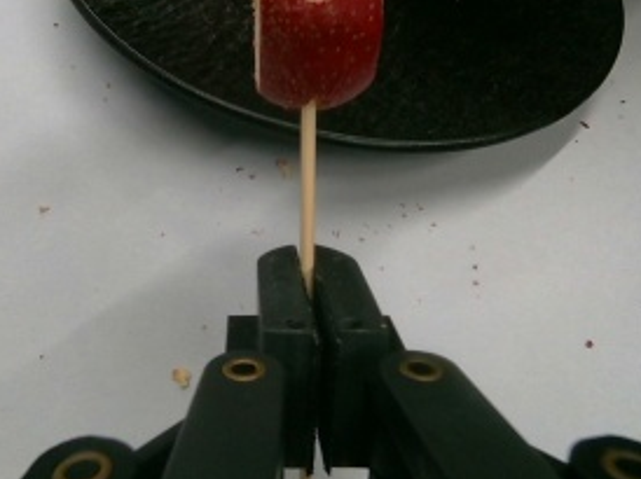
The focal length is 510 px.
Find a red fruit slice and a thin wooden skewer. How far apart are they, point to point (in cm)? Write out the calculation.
Red fruit slice: at (316, 19), depth ≈ 8.5 cm
Thin wooden skewer: at (307, 129), depth ≈ 9.4 cm
Difference in the image plane ≈ 1.6 cm
Depth difference = 9.4 - 8.5 = 0.9 cm
Total distance = sqrt(difference in the image plane^2 + depth difference^2) = sqrt(1.6^2 + 0.9^2) = 1.8 cm
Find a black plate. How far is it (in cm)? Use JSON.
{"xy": [499, 50], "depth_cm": 17.8}
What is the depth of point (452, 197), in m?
0.160
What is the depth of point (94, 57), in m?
0.172
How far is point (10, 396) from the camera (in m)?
0.118
